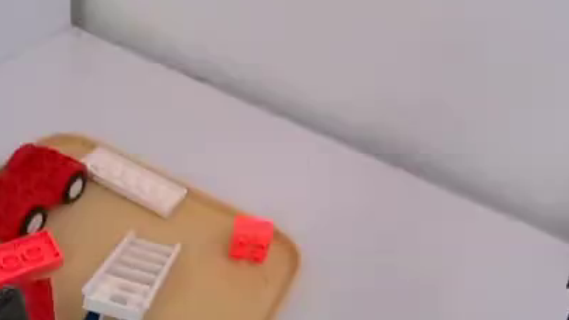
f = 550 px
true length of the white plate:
9.9 cm
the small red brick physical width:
3.3 cm
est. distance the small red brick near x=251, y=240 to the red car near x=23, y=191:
18.3 cm
